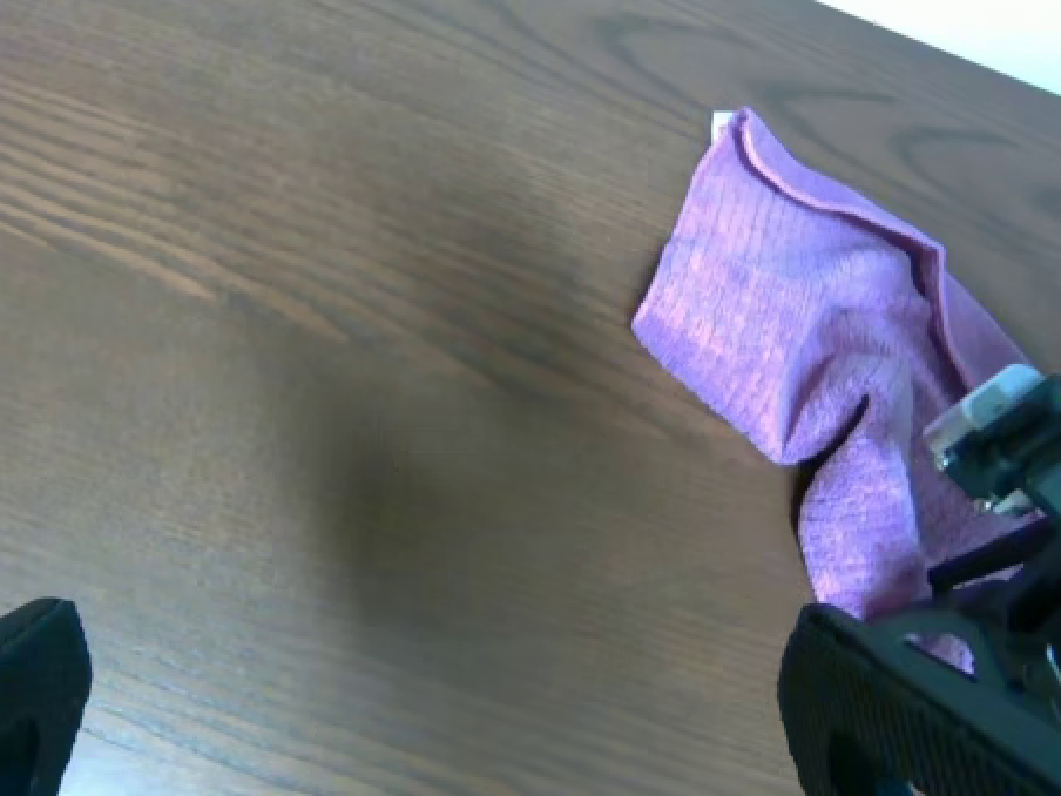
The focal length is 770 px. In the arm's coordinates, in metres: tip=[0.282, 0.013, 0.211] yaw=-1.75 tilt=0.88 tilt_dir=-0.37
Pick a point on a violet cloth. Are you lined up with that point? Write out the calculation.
Violet cloth: at (811, 322)
Where the gripper would land, going straight down: (296, 680)
Offset right in the image ~ 0.250 m
Offset up in the image ~ 0.175 m
Image right, in the arm's axes = (cos(yaw), sin(yaw)) = (cos(-1.75), sin(-1.75)) = (-0.178, -0.984)
Image up, in the arm's axes = (-sin(yaw), cos(yaw)) = (0.984, -0.178)
Move = offset right * image right + offset up * image up = 0.250 * (-0.178, -0.984) + 0.175 * (0.984, -0.178) = (0.128, -0.277) m
Target = tip + move = (0.282, 0.013) + (0.128, -0.277) = (0.410, -0.264) m
Length of the move = sqrt(0.128**2 + (-0.277)**2) = 0.305 m
Lined up (within 0.02 m)? 0.305 >= 0.02, so no
